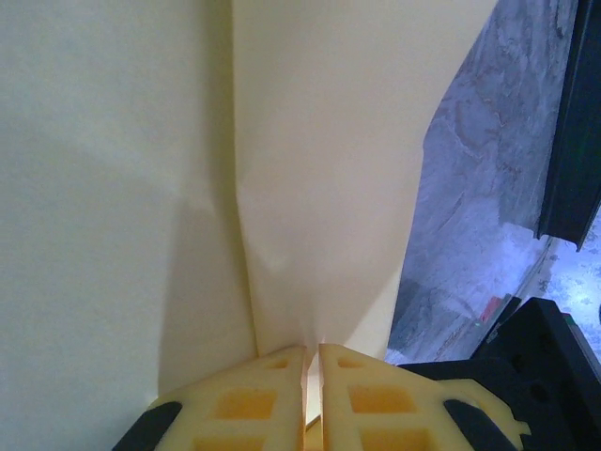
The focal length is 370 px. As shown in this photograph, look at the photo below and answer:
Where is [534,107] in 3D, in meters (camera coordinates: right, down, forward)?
(0.129, -0.066, 0.205)

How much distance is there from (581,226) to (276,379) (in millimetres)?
415

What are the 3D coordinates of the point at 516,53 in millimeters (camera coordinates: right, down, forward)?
(86, -71, 149)

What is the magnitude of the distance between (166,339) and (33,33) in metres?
0.046

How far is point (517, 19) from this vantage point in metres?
0.137

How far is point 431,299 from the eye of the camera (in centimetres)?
17.8

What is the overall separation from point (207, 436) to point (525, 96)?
0.203 m

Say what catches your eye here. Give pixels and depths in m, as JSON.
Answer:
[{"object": "creased paper", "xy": [311, 141], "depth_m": 0.071}]

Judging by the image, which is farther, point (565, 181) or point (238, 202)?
point (565, 181)

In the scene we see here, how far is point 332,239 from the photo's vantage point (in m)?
0.089

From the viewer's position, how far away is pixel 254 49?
55mm

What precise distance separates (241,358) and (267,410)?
0.57 inches

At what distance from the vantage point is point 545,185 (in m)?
0.340

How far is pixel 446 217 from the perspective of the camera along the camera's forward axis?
152 mm

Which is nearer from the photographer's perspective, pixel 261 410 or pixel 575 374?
pixel 261 410

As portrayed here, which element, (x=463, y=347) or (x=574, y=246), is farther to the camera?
(x=574, y=246)

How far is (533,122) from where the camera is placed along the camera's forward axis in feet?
0.707

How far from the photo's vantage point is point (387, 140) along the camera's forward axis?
9.3cm
